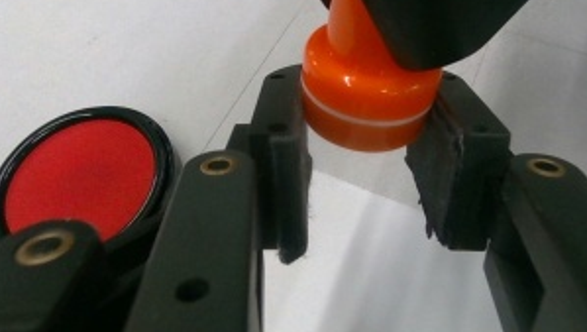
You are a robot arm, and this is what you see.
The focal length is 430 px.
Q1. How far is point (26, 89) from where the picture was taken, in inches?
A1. around 8.0 inches

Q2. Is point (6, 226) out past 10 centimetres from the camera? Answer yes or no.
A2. yes

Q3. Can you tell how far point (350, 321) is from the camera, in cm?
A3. around 14.1 centimetres

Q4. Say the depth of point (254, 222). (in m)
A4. around 0.067 metres

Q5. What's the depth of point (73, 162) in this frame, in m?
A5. around 0.167 metres

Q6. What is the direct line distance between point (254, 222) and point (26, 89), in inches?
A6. around 7.3 inches

